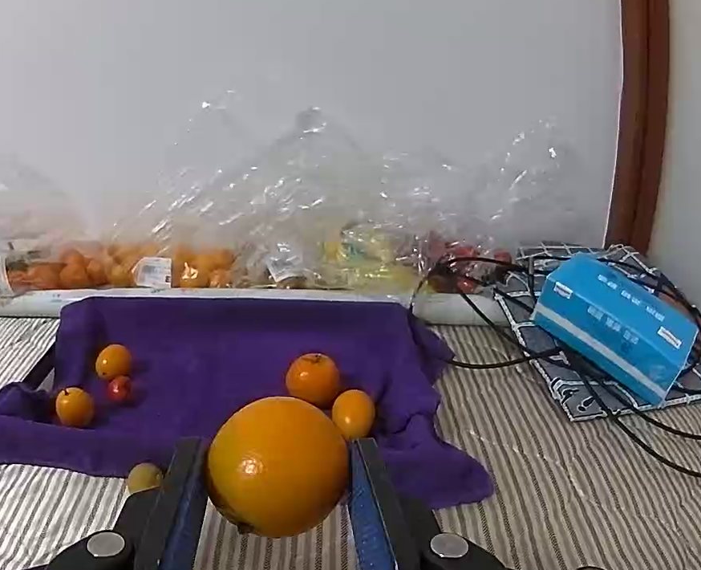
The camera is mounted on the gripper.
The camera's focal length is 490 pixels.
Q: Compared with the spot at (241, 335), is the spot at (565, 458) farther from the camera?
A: no
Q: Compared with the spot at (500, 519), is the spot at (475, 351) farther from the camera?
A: yes
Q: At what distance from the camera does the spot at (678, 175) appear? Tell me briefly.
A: From where the picture was taken, the spot at (678, 175) is about 553 millimeters away.
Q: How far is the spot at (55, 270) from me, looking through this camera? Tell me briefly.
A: The spot at (55, 270) sits 552 millimeters from the camera.
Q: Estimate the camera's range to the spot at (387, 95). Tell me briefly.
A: From where the picture was taken, the spot at (387, 95) is about 593 millimeters away.
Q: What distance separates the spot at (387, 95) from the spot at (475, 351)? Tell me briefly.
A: The straight-line distance between the spot at (387, 95) and the spot at (475, 351) is 331 millimeters.
